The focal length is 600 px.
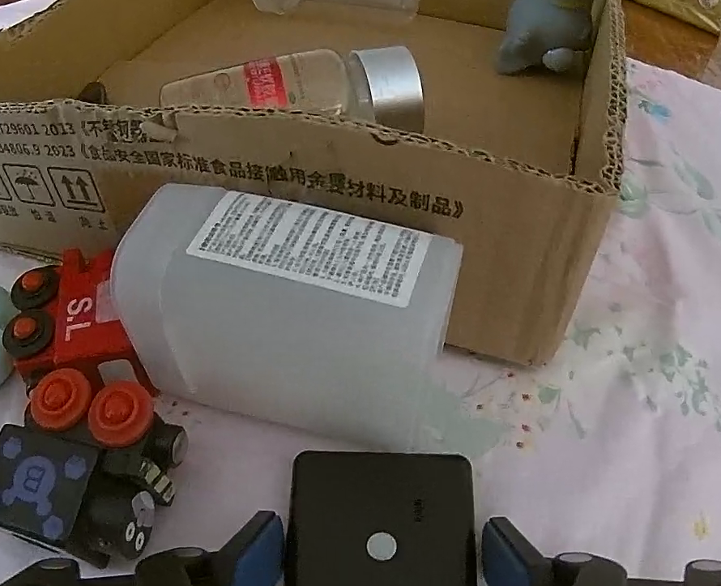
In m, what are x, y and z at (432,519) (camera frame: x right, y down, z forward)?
(0.017, 0.054, 0.136)

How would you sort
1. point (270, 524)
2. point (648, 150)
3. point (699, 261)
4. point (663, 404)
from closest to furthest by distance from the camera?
point (270, 524) → point (663, 404) → point (699, 261) → point (648, 150)

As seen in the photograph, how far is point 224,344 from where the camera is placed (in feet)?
0.473

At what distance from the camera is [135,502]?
5.59 inches

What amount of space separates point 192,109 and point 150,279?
0.048 meters

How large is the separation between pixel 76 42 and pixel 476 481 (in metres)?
0.274

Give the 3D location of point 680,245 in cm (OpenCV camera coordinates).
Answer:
(13.5, -2.4, 23.3)

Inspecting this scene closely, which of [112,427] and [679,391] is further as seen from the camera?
[679,391]

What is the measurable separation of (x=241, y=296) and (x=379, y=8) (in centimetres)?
25.5

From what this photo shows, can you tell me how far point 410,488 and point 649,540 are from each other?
78 millimetres

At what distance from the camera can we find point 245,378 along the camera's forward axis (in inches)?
5.94

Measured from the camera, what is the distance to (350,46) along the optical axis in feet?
1.030

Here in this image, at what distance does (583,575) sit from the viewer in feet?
0.267

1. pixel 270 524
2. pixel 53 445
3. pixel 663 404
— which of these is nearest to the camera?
pixel 270 524

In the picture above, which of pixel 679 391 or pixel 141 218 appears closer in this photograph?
pixel 141 218

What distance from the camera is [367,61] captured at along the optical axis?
0.209 meters

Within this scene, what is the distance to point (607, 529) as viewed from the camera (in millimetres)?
155

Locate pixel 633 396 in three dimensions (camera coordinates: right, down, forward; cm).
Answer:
(9.1, 3.2, 18.4)

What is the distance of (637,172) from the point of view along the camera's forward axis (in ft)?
0.867

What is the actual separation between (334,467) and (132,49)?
10.86 inches

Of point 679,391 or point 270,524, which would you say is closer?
point 270,524

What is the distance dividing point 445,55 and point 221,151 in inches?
7.70

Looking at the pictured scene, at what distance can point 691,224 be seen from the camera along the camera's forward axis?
24.2 cm
